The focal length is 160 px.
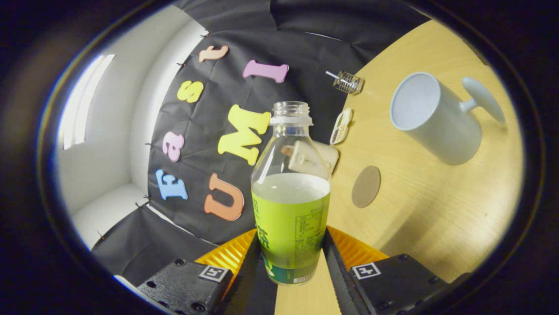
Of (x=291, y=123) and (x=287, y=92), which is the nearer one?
(x=291, y=123)

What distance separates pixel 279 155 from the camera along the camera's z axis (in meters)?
0.102

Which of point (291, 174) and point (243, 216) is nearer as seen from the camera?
point (291, 174)

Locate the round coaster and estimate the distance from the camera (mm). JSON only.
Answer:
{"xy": [366, 186], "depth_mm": 317}

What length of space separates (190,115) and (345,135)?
0.970m

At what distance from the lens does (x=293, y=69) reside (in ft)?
2.561

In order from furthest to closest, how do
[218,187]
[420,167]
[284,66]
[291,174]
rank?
[218,187] → [284,66] → [420,167] → [291,174]

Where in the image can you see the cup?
(436, 116)

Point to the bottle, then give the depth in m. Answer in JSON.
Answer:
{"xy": [291, 200], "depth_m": 0.093}

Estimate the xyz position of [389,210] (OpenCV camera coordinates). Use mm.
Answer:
(187, 103, 205)

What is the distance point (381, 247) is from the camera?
0.171m

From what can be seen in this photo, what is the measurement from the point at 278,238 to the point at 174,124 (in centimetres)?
120.5

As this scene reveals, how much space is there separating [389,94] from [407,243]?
16.87 inches

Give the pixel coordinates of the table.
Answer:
(429, 206)

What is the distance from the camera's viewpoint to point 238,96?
0.871m

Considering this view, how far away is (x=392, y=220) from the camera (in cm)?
18.4

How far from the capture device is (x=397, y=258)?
0.052m

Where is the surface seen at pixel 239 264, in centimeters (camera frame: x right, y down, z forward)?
(-2.8, 7.8, 7.6)

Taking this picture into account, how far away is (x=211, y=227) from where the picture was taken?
0.903 metres

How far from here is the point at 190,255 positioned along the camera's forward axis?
65.6 centimetres

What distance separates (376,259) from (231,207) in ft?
3.166
